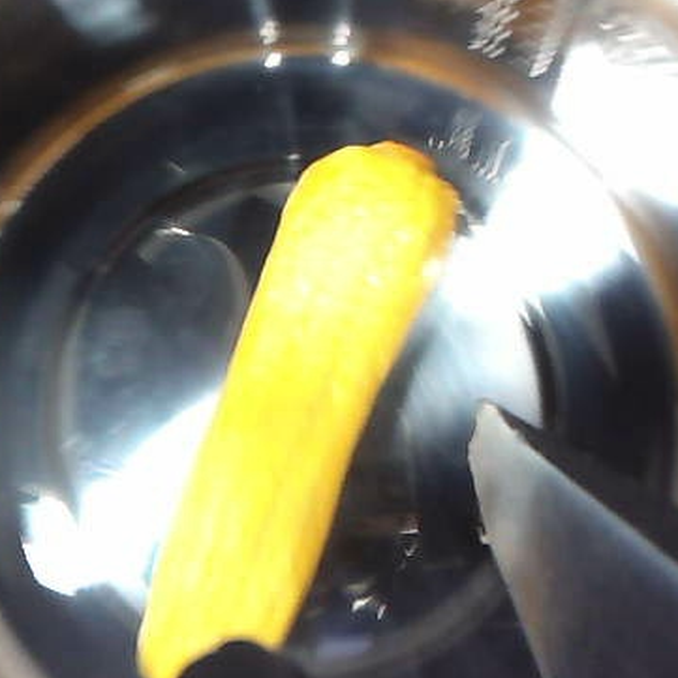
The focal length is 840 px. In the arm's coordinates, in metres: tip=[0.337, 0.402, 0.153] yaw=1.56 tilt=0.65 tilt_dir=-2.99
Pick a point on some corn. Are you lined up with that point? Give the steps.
Corn: pixel (305, 402)
Where the gripper would land if it went straight down: (248, 437)
Offset right in the picture ≈ 0.012 m
Offset up in the picture ≈ 0.007 m
Picture right, in the arm's axes = (cos(yaw), sin(yaw)) = (cos(1.56), sin(1.56)) = (0.011, 1.000)
Picture up, in the arm's axes = (-sin(yaw), cos(yaw)) = (-1.000, 0.011)
Move = offset right * picture right + offset up * picture up = 0.012 * (0.011, 1.000) + 0.007 * (-1.000, 0.011) = (-0.007, 0.012) m
New position = tip + move = (0.337, 0.402) + (-0.007, 0.012) = (0.330, 0.414) m
Length of the move = sqrt((-0.007)^2 + 0.012^2) = 0.014 m
Lined up (within 0.02 m)? 0.014 < 0.02, so yes
